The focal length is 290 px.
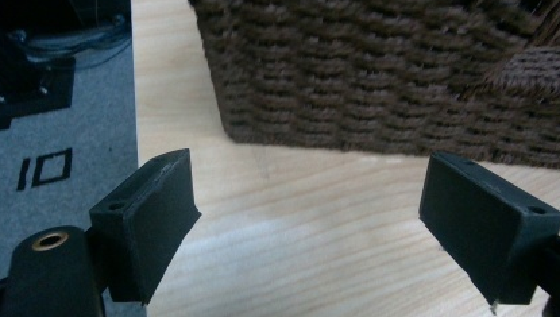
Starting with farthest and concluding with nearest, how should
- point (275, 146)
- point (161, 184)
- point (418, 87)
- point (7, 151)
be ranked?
point (7, 151), point (275, 146), point (418, 87), point (161, 184)

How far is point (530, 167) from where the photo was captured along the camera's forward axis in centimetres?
20.2

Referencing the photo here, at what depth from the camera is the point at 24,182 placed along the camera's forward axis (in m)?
0.879

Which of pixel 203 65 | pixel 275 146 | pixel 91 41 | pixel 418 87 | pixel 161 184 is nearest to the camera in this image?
pixel 161 184

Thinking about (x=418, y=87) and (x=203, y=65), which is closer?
(x=418, y=87)

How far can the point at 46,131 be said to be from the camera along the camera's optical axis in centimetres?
99.5

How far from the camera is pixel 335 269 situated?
0.530ft

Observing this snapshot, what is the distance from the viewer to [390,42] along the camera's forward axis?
0.139 metres

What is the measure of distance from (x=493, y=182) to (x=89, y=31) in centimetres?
157.3

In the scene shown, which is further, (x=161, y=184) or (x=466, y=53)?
(x=466, y=53)

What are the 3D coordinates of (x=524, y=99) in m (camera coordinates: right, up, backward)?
(0.134, 0.033, -0.160)

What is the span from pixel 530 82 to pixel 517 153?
59mm

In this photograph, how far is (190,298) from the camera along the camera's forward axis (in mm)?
151

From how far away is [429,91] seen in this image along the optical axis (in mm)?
160

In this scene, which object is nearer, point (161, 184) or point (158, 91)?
point (161, 184)

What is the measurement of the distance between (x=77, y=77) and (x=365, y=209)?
133.9 centimetres

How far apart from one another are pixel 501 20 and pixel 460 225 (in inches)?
4.06

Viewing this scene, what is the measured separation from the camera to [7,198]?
2.780 feet

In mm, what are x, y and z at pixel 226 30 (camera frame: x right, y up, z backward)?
(-26, 62, -142)

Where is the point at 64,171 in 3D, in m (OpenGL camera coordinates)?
(-0.670, -0.042, -0.903)

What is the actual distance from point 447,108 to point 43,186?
1074mm

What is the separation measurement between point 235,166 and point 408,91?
11.6 centimetres

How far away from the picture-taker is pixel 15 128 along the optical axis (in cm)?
99.9
